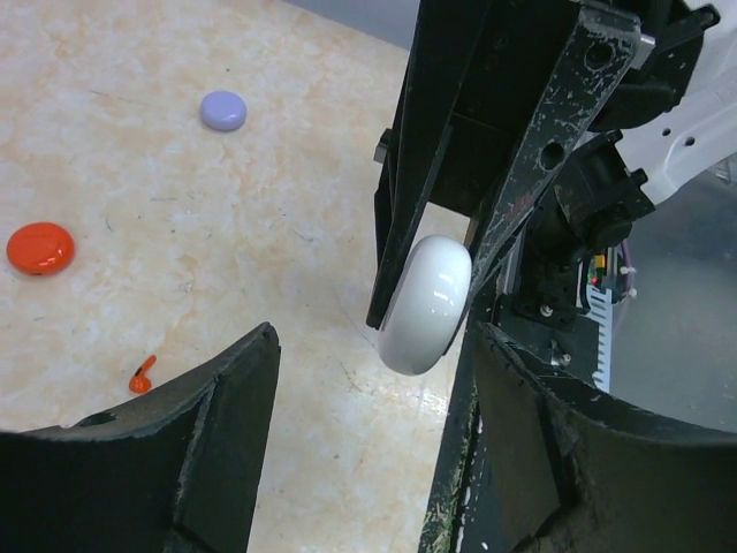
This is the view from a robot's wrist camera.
The red earbud seen at 142,373 lies ahead of the gripper tips, along the gripper axis, by 91 mm.
Taken left-right from the claw, the red disc seen at 39,247 is located 289 mm left.
Laterally, the red earbud seen at 142,373 lies away from the gripper tips by 191 mm left.
Along the tool axis, the red disc seen at 39,247 sits beyond the tool tip by 181 mm.
